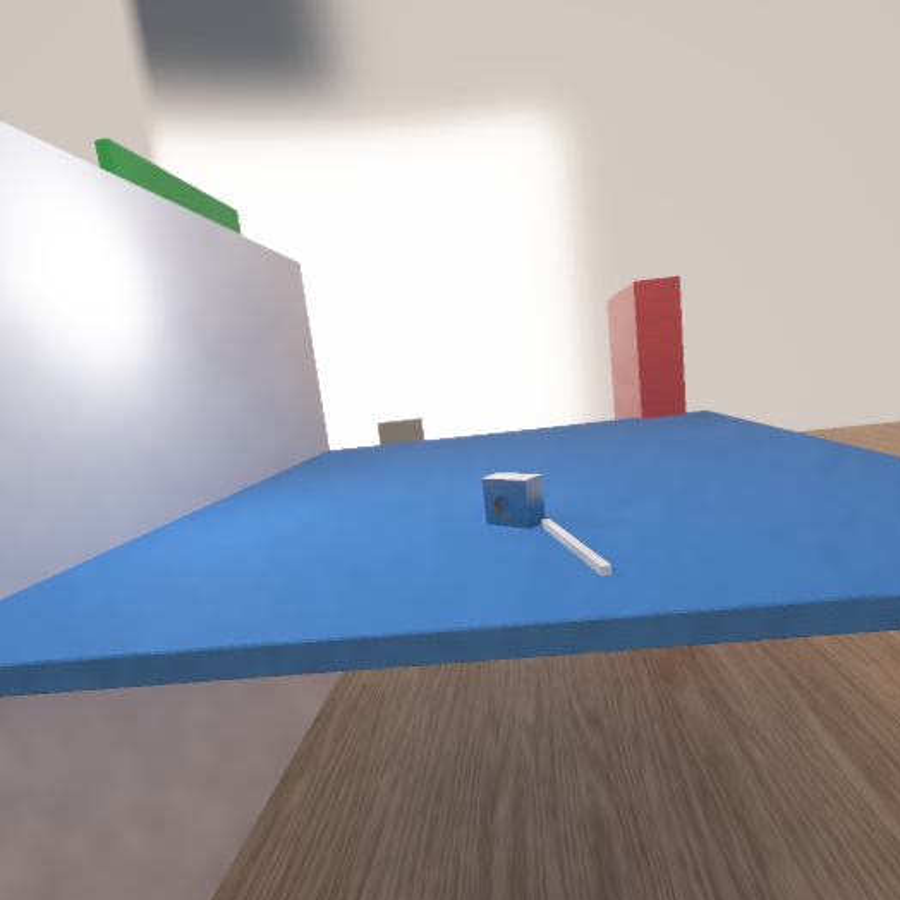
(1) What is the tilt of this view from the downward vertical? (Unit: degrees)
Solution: 83 deg.
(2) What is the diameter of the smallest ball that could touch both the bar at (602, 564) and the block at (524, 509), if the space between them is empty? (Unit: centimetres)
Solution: 1.0 cm.
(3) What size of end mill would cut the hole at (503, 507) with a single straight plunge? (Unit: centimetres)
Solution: 3.0 cm.
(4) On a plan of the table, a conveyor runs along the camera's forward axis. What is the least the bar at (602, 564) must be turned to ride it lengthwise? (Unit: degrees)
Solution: 7 deg.
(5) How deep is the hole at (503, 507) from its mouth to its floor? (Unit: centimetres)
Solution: 0.7 cm.
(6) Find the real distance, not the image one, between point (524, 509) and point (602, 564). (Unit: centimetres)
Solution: 18.6 cm.
